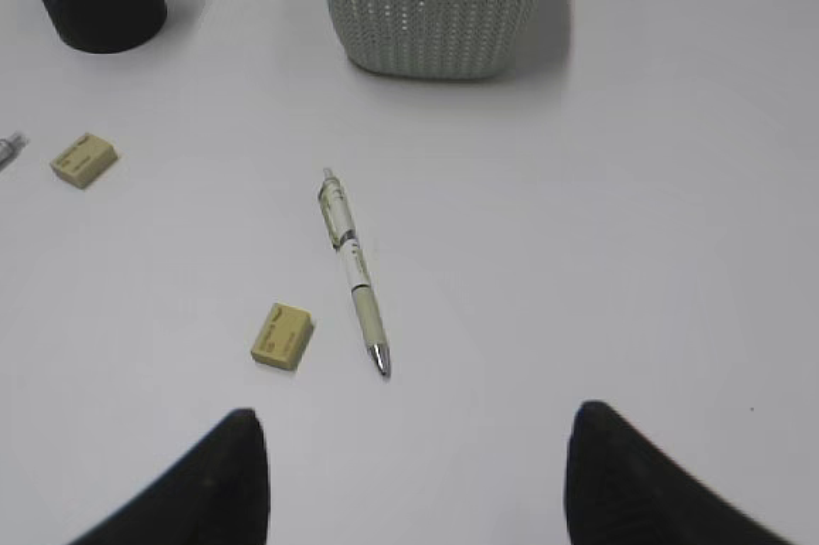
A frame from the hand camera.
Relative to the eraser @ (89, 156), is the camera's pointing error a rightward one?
yes
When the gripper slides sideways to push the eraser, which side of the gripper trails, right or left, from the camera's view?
right
